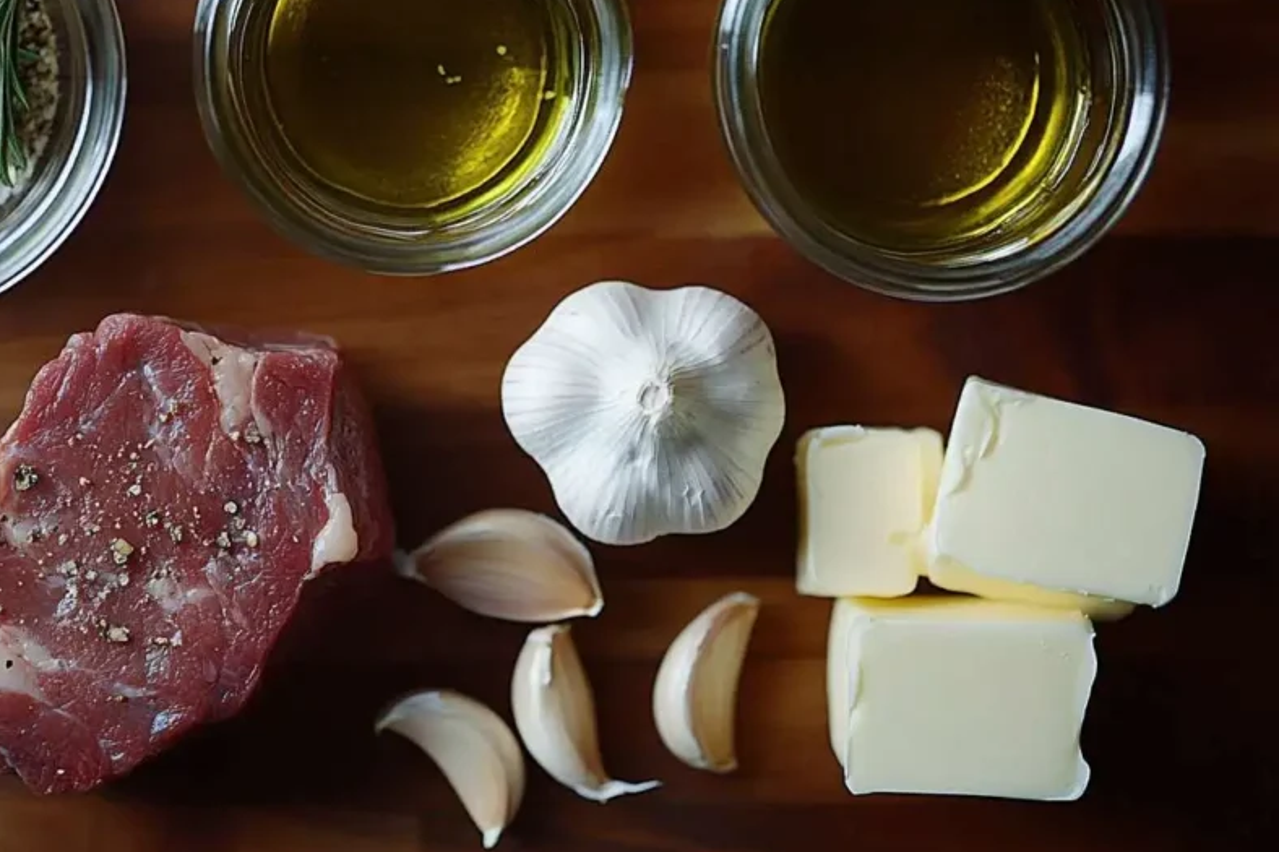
Query: Could you estimate how far the pat of butter at <958, 695> is from the camera? Use cm. A rough figure will do. Format: JSON
Result: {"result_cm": 45}
Query: Find the depth of the glass bowl of olive oil at <942, 68>. Use cm. A rough figure will do. Format: JSON
Result: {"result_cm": 46}
Query: How far away does the raw beef steak sit from the point where this was shot? Use cm. A rough figure will do. Format: JSON
Result: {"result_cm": 43}
Query: From the camera, how far is the point at <403, 320>? Use cm. A rough figure will do. Format: JSON
Result: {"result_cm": 47}
Query: depth from camera for the point at <36, 598>
Use cm. A rough figure will do. Format: JSON
Result: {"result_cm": 44}
Query: How far off is the point at <893, 20> from whoever took this picture? Use cm. A rough figure will do. Format: JSON
Result: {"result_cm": 46}
Query: what is distance of the point at <343, 112> to the camera
Use cm. A rough figure will do. Format: JSON
Result: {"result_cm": 46}
